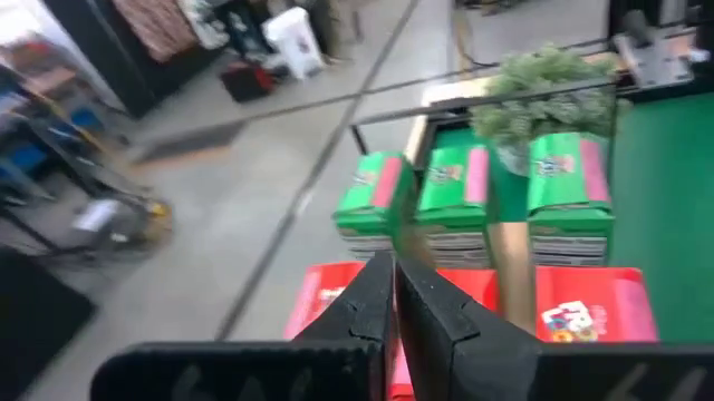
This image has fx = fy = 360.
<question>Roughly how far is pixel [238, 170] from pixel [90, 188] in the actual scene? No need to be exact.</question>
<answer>Approximately 1.1 meters</answer>
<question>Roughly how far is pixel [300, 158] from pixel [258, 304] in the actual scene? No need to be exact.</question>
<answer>Approximately 1.2 meters</answer>
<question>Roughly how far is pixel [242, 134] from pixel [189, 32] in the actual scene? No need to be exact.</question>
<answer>Approximately 3.1 meters</answer>
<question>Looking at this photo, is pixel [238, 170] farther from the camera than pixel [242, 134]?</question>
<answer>No</answer>
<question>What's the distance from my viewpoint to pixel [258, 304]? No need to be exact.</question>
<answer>Approximately 1.6 meters</answer>
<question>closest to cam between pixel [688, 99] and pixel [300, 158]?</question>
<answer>Pixel [688, 99]</answer>
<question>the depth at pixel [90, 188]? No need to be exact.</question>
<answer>Approximately 2.7 meters</answer>
